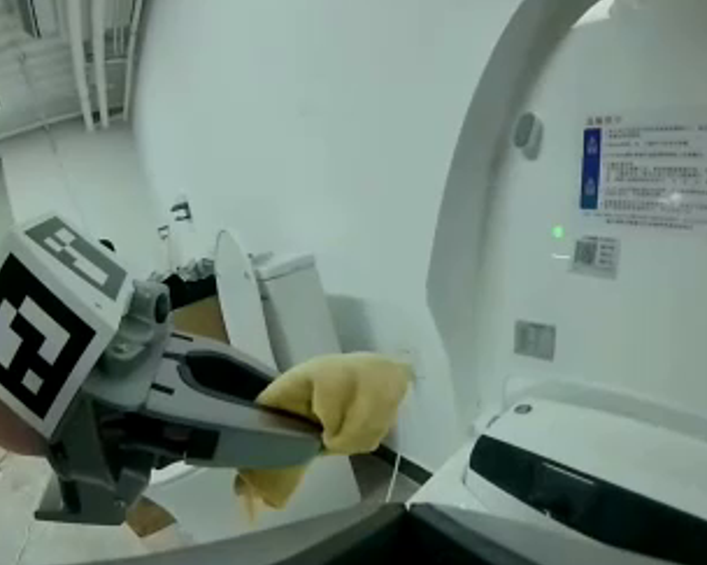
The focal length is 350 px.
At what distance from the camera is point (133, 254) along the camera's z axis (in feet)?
11.029

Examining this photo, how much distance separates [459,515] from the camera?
0.083 m

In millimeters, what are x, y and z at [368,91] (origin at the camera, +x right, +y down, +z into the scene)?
(21, -353, 626)

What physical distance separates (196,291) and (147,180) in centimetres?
274.1

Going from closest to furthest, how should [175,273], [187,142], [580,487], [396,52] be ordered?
[580,487]
[396,52]
[175,273]
[187,142]

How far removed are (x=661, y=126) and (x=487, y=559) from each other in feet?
1.129

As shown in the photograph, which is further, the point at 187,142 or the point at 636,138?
the point at 187,142

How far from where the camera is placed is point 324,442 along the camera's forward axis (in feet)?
0.601

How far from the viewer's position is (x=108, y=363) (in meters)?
0.152

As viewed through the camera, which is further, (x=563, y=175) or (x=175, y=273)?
(x=175, y=273)

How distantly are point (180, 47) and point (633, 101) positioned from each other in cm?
193.4

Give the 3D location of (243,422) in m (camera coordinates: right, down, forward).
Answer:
(-0.058, 0.070, 0.170)

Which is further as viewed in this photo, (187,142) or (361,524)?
(187,142)

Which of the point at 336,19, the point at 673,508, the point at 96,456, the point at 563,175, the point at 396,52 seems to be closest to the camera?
the point at 96,456

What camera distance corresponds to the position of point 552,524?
9.20 inches

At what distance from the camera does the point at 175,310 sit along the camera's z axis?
3.270ft

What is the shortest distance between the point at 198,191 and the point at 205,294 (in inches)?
36.21

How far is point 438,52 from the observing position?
0.475 m

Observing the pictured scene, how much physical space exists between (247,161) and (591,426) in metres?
1.195

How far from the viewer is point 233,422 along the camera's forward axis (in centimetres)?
16.7

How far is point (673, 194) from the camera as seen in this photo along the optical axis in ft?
0.726

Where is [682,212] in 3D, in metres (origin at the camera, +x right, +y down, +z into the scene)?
(0.263, -0.068, 0.216)

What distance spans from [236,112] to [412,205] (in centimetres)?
85.0
